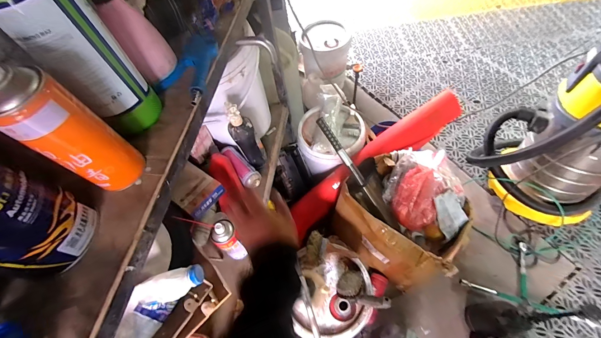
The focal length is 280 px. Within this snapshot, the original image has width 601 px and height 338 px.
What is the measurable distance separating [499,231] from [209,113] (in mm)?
1350

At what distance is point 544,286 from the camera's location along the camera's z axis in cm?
117.1

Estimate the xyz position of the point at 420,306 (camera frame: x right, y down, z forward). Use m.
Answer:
(0.501, 0.575, 1.156)

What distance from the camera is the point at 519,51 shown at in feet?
6.134

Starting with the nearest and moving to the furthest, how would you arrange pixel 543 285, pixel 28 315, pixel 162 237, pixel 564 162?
pixel 28 315
pixel 162 237
pixel 564 162
pixel 543 285

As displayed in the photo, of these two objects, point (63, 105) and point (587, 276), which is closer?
point (63, 105)

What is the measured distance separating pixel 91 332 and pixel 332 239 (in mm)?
1069

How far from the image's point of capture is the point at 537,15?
6.707 ft

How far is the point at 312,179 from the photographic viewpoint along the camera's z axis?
138.8 centimetres

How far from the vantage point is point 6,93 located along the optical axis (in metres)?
0.247

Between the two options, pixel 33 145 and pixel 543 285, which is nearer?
pixel 33 145

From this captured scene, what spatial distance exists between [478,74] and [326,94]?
1.173 meters

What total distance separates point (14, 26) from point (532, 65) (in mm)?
2408

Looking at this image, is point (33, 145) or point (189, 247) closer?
point (33, 145)

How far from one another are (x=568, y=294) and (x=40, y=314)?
5.512 feet

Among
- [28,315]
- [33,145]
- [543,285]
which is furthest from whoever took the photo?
[543,285]

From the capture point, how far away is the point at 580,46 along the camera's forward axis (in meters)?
1.847

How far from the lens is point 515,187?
1.201 metres

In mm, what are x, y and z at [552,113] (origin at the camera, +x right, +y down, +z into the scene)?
(917, -200, 1006)

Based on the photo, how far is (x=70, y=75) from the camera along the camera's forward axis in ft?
1.065

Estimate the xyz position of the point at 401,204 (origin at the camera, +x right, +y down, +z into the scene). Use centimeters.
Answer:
(35.0, 12.4, 96.3)

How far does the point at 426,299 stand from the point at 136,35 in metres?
1.320

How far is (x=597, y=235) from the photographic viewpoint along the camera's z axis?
1.257m
